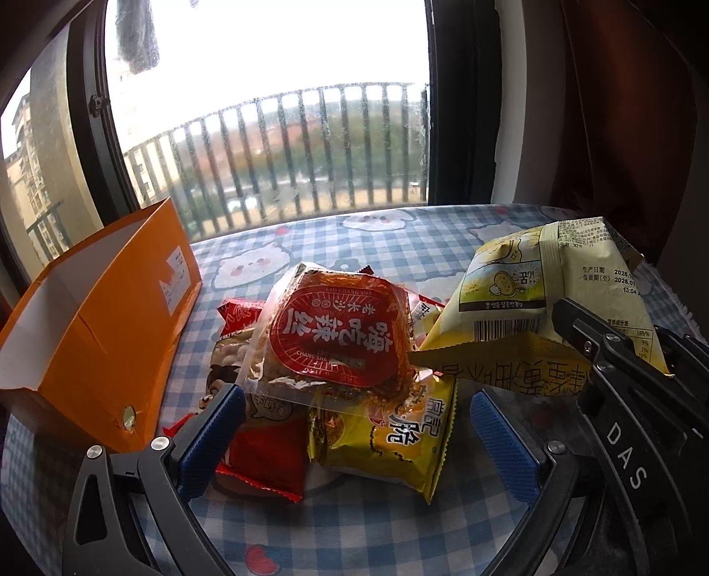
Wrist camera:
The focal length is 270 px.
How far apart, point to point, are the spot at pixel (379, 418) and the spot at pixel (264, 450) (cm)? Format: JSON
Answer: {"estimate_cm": 6.5}
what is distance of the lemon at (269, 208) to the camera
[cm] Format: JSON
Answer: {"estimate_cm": null}
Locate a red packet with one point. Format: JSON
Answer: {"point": [266, 461]}
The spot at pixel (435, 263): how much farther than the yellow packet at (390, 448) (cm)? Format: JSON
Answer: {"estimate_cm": 15.3}
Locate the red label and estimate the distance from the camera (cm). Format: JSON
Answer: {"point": [336, 328], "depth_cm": 15.3}
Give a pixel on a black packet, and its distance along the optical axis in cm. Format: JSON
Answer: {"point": null, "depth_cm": null}
